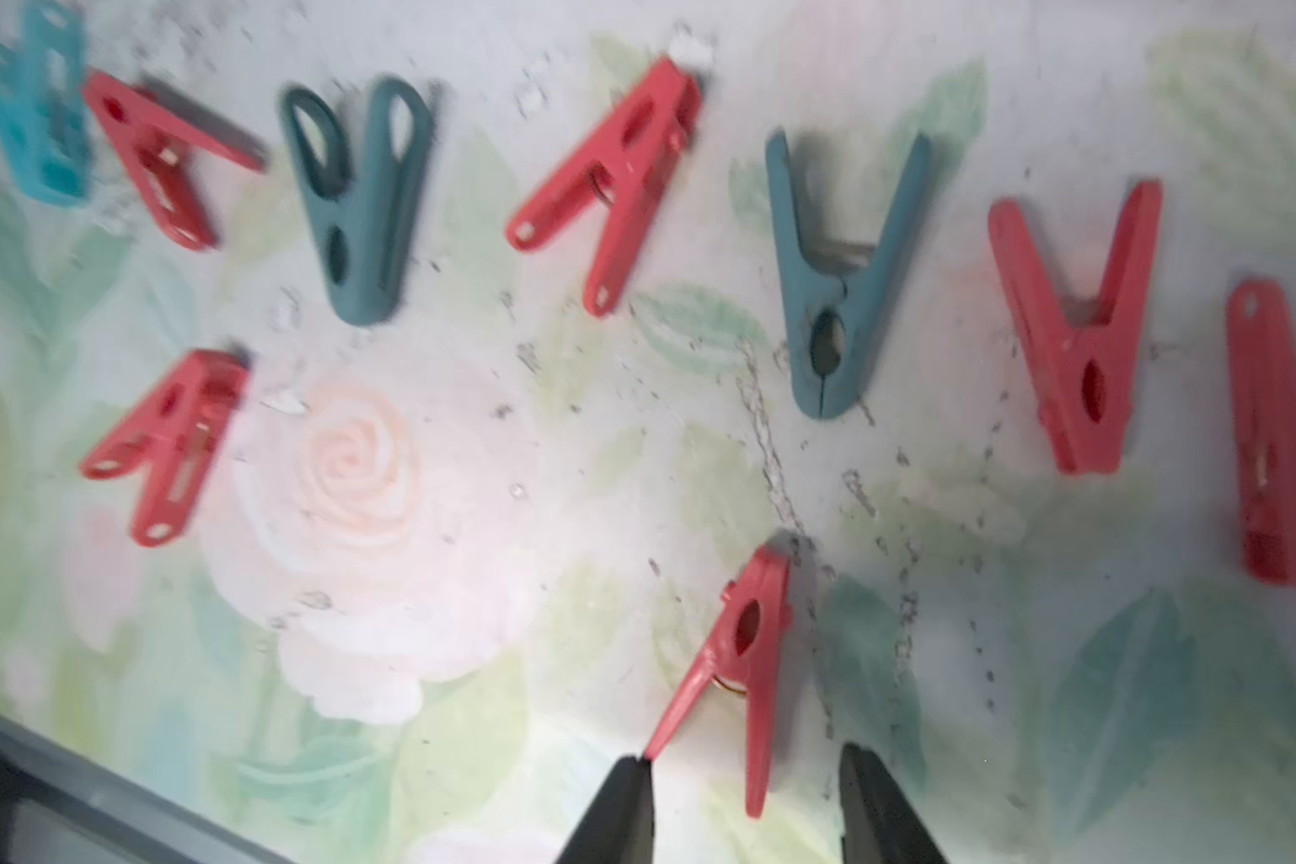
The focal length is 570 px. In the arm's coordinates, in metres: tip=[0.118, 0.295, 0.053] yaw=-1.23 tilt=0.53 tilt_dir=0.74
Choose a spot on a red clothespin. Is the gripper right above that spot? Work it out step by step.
Red clothespin: pixel (747, 655)
Going straight down, the gripper lands at: (768, 692)
Error right in the picture ≈ -0.005 m
Error up in the picture ≈ 0.008 m
Picture right, in the arm's axes = (cos(yaw), sin(yaw)) = (cos(-1.23), sin(-1.23)) = (0.334, -0.942)
Picture up, in the arm's axes = (-sin(yaw), cos(yaw)) = (0.942, 0.334)
Move = error right · picture right + error up · picture up = -0.005 · (0.334, -0.942) + 0.008 · (0.942, 0.334) = (0.006, 0.007) m
New position = tip + move = (0.118, 0.295) + (0.006, 0.007) = (0.124, 0.302) m
Distance to move = √(0.006² + 0.007²) = 0.009 m
Lined up (within 0.02 m)? 0.009 < 0.02, so yes
